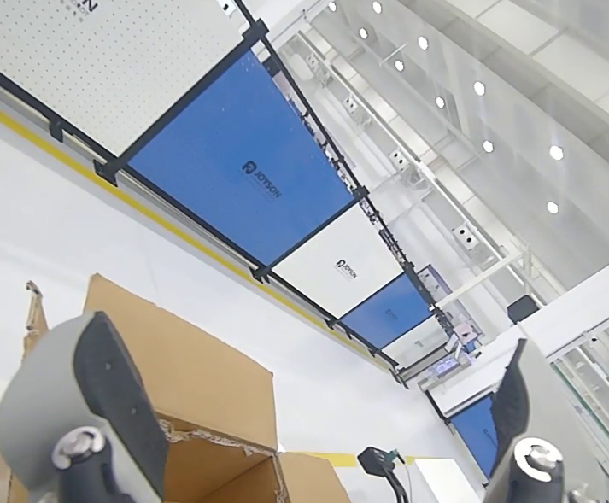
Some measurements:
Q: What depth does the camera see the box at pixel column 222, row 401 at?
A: Roughly 0.49 metres from the viewpoint.
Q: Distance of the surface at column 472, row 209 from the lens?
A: 8.91 metres, roughly.
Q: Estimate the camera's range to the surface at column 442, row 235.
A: I'd estimate 8.72 metres.
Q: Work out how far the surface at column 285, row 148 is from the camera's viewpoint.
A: It's about 2.78 metres away.
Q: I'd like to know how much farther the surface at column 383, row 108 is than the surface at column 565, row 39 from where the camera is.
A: Close to 1.95 metres.
